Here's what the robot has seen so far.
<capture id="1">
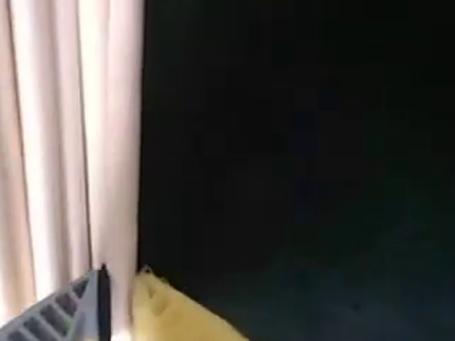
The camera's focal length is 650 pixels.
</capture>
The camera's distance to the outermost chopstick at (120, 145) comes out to 0.11 metres.
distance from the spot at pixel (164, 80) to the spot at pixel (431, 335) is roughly 0.07 metres
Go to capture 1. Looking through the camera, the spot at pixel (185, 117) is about 0.12 metres away.
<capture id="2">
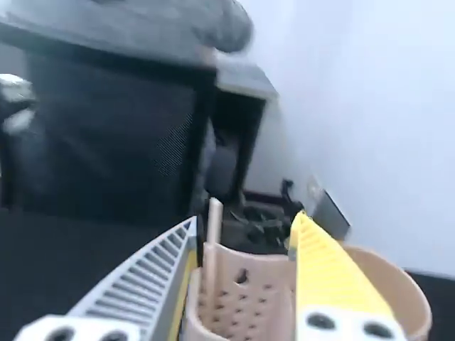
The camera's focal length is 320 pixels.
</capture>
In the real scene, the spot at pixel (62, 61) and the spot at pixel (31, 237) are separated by 0.28 metres, point to point.
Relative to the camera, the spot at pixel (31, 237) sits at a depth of 0.43 metres.
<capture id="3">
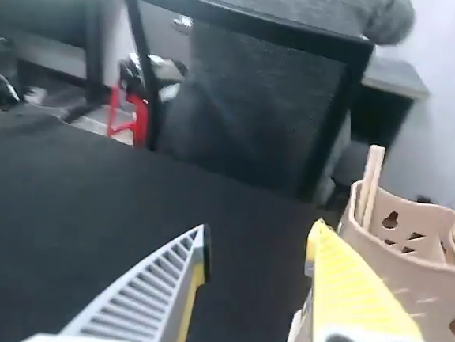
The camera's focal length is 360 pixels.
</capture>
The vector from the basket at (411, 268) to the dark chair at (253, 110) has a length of 0.50 metres.
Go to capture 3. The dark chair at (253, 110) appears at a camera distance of 0.68 metres.
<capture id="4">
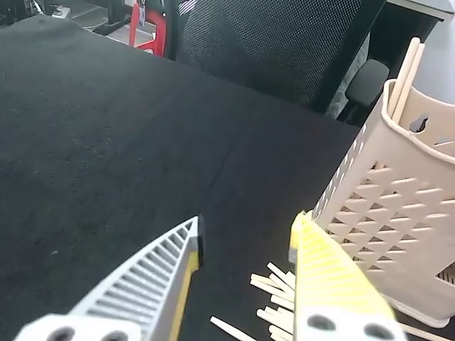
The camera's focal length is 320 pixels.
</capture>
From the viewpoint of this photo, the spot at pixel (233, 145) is 0.39 metres away.
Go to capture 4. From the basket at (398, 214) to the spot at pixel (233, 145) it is 0.20 metres.
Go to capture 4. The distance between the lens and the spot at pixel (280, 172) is 0.37 metres.
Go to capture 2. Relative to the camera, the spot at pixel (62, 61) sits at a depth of 0.53 metres.
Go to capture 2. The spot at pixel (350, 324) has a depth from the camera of 0.07 metres.
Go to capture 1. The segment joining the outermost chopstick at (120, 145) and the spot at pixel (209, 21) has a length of 0.03 metres.
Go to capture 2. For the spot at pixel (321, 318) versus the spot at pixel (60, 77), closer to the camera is the spot at pixel (321, 318).
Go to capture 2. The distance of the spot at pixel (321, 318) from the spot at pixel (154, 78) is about 0.50 metres.
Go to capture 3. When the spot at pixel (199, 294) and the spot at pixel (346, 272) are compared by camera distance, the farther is the spot at pixel (199, 294).
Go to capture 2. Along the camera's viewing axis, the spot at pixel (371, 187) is 1.08 metres out.
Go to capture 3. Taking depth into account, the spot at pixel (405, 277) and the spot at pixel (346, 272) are 0.15 metres apart.
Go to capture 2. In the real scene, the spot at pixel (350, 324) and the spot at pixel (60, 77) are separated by 0.59 metres, point to point.
